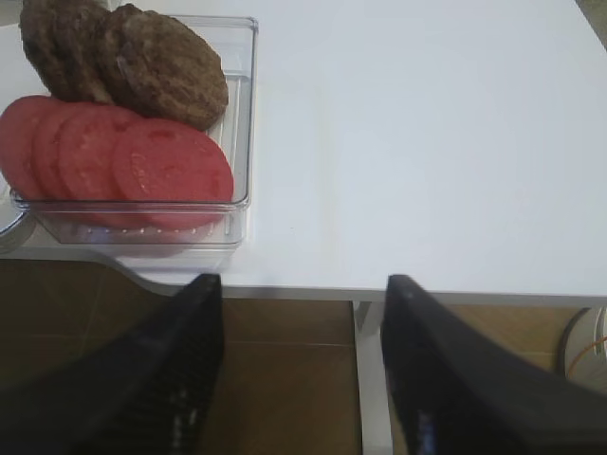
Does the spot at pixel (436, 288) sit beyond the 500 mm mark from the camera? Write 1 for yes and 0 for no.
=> 0
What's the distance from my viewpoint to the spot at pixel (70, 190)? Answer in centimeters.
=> 26.2 cm
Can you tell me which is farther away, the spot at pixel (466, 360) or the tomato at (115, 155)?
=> the tomato at (115, 155)
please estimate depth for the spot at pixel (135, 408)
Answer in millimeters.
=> 63 mm
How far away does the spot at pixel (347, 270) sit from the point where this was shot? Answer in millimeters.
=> 297 mm
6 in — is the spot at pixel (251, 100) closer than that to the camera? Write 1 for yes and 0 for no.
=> 0
